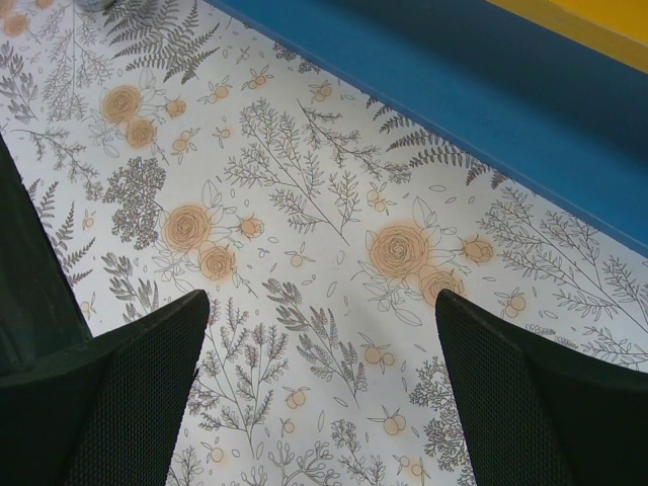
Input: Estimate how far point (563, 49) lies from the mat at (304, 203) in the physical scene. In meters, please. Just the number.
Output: 0.234
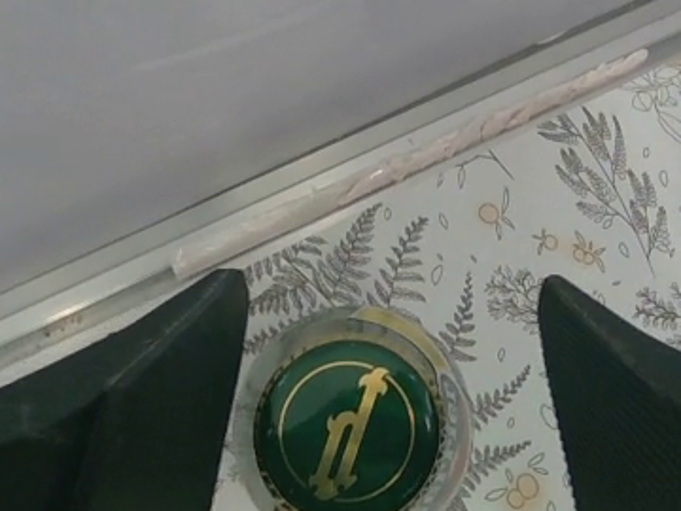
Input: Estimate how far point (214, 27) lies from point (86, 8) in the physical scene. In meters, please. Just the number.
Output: 0.042
